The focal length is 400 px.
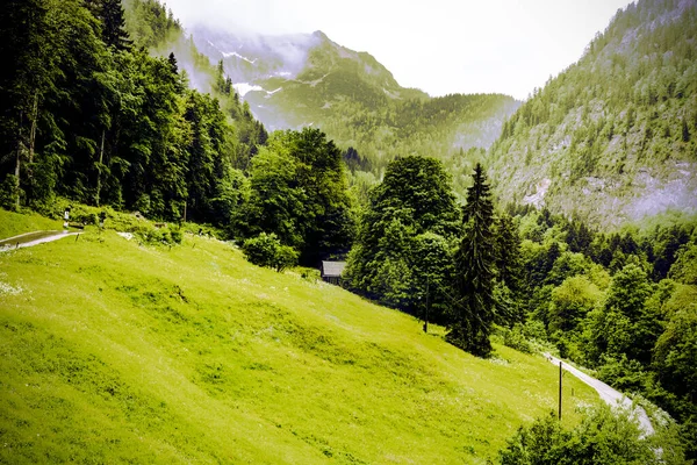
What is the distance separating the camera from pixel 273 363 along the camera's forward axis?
2938 centimetres

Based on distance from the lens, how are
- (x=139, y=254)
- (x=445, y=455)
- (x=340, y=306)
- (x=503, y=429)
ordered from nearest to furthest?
(x=445, y=455), (x=503, y=429), (x=139, y=254), (x=340, y=306)

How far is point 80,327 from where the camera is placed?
2075cm

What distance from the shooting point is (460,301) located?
49094 mm

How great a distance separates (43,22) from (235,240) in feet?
141

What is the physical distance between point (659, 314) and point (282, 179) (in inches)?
2644

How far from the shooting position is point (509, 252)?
255 feet

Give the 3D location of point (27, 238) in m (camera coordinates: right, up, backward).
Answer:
(-27.03, -0.54, -33.31)

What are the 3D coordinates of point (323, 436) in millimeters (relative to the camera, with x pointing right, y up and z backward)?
(-1509, -12321, -23922)

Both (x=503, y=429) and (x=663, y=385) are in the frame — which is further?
(x=663, y=385)

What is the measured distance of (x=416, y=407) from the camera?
100 ft

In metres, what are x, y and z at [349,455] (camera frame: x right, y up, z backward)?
(0.03, -12.85, -22.86)

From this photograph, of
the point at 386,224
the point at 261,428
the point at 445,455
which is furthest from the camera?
the point at 386,224

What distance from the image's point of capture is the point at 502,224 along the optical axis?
78.2m

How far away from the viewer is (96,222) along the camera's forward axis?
4475cm

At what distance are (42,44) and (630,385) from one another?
88.8 meters

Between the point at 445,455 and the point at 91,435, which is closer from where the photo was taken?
the point at 91,435

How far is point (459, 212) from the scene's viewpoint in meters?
68.3

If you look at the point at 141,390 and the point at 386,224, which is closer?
the point at 141,390

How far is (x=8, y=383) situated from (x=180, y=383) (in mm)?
8149

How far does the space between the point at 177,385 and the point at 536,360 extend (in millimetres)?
51115

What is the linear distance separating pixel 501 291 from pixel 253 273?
44.8 metres

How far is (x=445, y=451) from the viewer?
2623 cm
